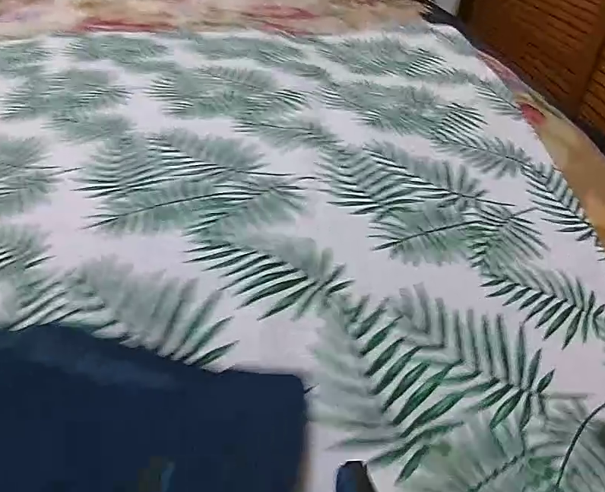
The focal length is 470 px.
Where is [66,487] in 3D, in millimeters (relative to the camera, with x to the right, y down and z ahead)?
(-106, 104, 170)

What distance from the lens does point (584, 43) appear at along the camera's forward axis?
0.720 m

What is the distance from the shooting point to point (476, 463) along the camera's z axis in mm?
221

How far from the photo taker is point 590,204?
42.9 cm

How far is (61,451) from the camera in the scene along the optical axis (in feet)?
0.599

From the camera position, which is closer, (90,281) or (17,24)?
(90,281)

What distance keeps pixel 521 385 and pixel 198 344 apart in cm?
20.1

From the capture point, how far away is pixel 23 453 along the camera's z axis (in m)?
0.176

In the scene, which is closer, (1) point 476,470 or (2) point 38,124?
(1) point 476,470

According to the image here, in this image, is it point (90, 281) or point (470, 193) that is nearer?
point (90, 281)

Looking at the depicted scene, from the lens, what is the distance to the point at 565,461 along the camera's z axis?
8.91 inches

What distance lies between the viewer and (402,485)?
20.6cm

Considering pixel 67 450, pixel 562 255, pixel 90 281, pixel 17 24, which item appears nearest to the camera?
pixel 67 450

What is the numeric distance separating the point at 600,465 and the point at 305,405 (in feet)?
0.633

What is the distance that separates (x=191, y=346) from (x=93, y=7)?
1072mm

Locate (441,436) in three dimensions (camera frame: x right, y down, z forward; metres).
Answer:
(0.078, 0.099, 0.232)

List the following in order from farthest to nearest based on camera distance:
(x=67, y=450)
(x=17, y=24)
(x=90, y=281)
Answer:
(x=17, y=24), (x=90, y=281), (x=67, y=450)

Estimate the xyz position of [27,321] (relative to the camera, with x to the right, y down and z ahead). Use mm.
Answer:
(-168, 39, 251)

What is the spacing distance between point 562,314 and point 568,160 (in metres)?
0.259

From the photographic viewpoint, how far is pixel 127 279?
11.44 inches

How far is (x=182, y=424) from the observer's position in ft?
0.682

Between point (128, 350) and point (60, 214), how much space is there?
0.530 ft

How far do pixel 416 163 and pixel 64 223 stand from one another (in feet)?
1.104
